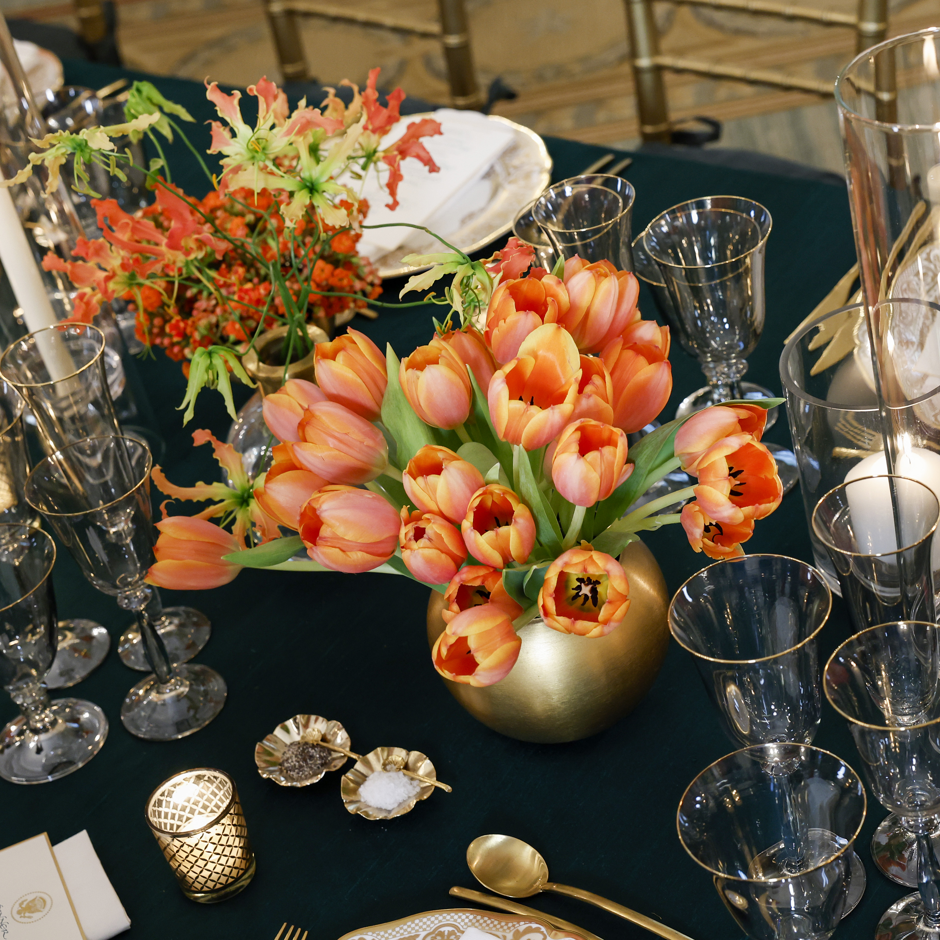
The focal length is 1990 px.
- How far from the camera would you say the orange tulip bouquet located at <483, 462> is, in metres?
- ~1.075 m
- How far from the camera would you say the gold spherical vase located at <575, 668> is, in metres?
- ~1.123 m
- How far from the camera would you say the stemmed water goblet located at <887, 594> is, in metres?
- ~1.051 m
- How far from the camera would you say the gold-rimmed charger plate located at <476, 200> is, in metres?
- ~1.678 m
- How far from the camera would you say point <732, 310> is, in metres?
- ~1.272 m
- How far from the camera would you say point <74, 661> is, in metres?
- ~1.309 m
